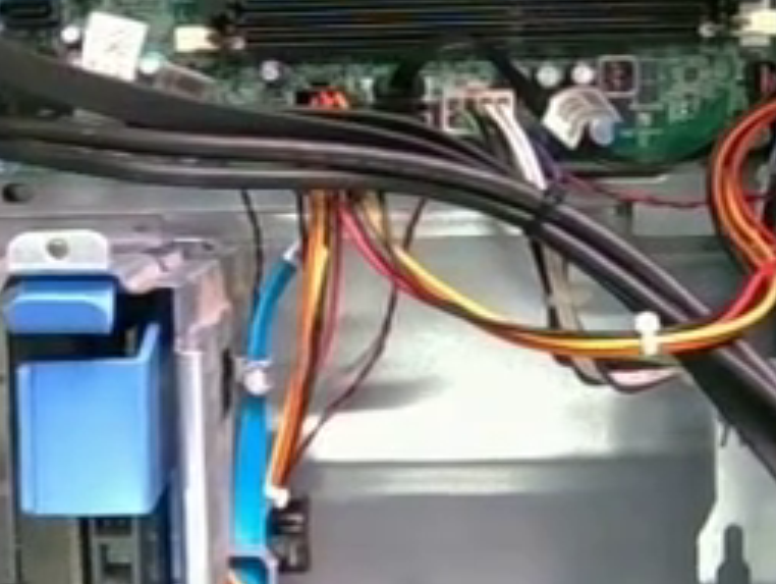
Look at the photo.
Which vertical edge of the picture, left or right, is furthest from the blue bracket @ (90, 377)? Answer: right
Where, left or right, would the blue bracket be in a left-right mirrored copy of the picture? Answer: right
